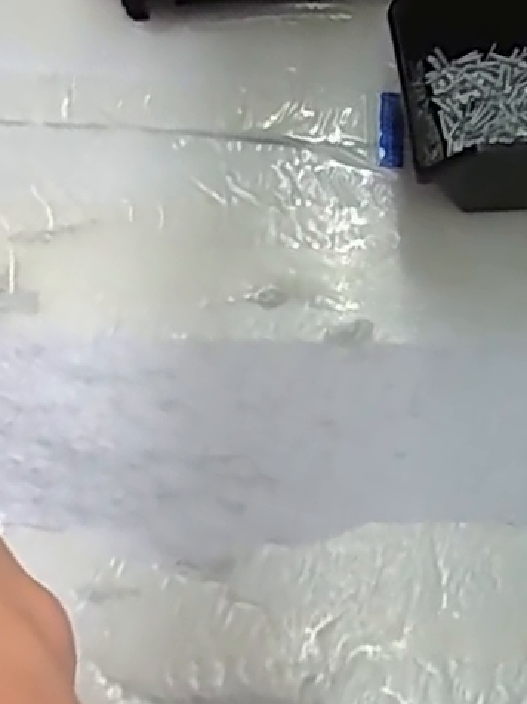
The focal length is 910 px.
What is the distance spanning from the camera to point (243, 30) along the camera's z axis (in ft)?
1.640

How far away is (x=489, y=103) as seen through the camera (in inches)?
17.22

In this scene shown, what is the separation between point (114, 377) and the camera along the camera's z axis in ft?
1.293

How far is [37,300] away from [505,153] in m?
0.214

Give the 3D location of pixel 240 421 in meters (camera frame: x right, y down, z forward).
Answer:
(-0.009, 0.028, 0.386)

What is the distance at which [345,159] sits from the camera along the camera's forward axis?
0.444m

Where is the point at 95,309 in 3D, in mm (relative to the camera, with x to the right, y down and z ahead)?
(-74, -20, 410)

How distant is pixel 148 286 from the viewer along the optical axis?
1.353ft

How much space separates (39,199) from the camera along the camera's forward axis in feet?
1.438

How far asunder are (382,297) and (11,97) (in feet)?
0.730

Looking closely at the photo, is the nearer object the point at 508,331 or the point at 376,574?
the point at 376,574

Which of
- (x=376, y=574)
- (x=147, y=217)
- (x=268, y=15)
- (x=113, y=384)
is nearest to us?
(x=376, y=574)

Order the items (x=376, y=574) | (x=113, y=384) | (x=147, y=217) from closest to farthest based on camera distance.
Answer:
(x=376, y=574)
(x=113, y=384)
(x=147, y=217)

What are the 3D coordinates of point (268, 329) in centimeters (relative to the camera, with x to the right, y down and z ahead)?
(0.2, -1.0, 40.3)

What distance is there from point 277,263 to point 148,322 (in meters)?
0.065

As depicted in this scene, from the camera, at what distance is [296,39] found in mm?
501

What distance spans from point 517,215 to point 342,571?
18.9 centimetres

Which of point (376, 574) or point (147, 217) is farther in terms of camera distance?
point (147, 217)

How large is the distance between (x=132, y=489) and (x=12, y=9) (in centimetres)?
29.5

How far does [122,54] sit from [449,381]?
0.829 feet

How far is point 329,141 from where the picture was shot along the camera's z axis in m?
0.450

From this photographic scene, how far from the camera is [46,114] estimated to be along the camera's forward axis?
466mm

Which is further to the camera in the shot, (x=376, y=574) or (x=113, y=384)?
(x=113, y=384)
